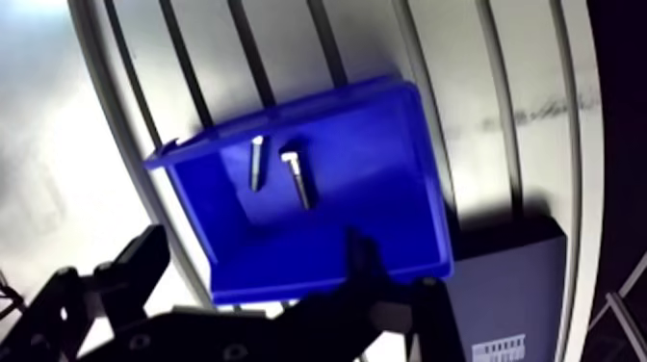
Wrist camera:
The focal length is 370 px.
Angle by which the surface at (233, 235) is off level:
64 degrees
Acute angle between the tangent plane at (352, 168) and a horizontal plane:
1 degree
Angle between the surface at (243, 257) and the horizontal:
86 degrees
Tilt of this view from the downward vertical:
26 degrees
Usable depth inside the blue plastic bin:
7.3 cm
